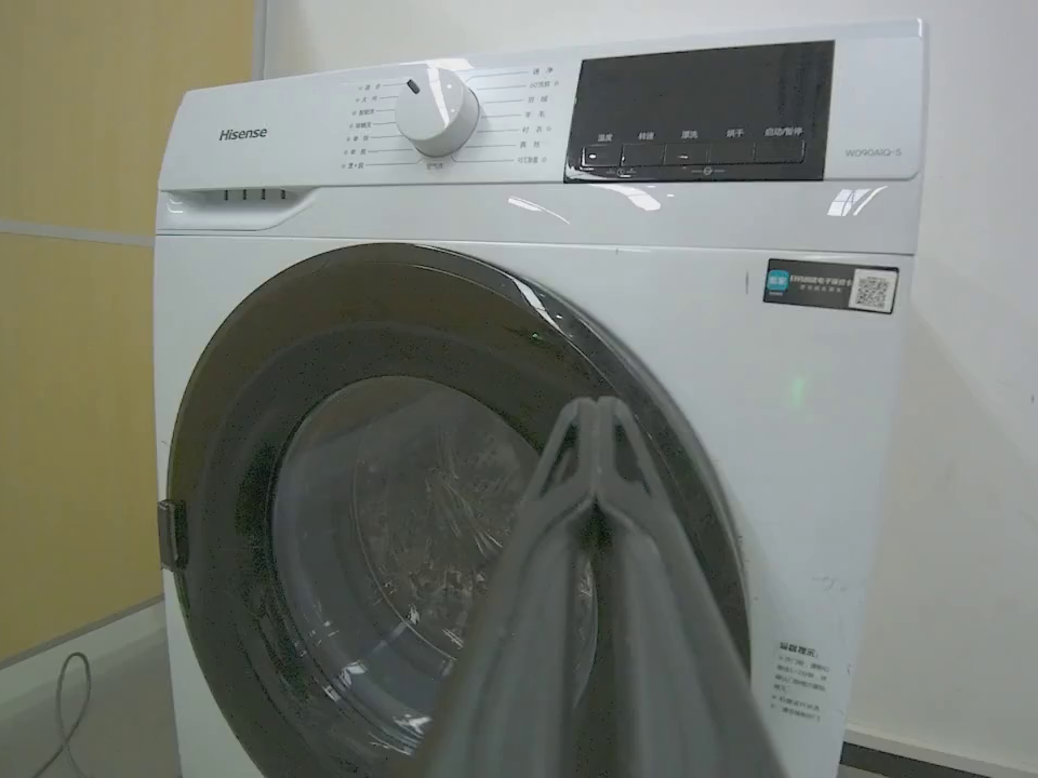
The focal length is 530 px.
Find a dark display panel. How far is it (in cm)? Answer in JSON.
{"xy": [703, 107], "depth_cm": 31.0}
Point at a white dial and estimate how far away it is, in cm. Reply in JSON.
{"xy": [437, 107], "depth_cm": 34.7}
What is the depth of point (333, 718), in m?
0.44
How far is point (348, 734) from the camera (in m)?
0.43
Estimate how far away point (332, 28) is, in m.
0.98
